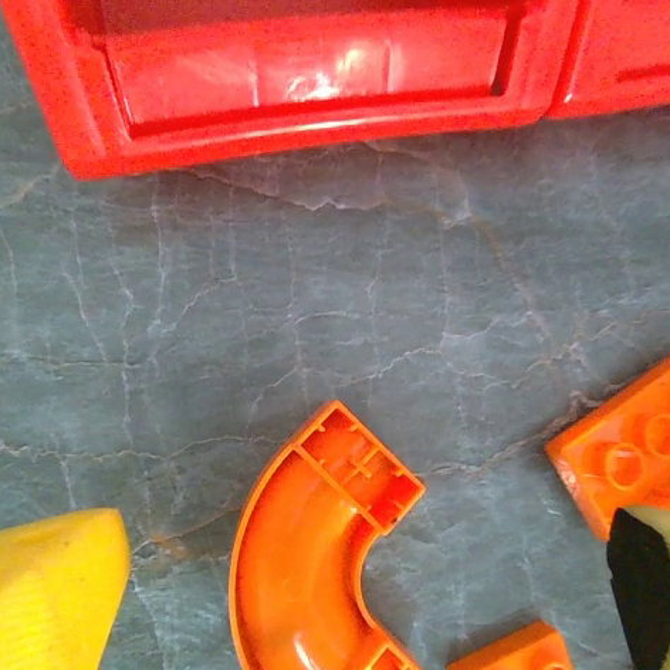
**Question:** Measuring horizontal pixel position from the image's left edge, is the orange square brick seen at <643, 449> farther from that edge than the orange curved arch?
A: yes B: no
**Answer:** A

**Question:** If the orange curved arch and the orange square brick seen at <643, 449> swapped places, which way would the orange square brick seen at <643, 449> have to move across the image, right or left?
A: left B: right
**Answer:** A

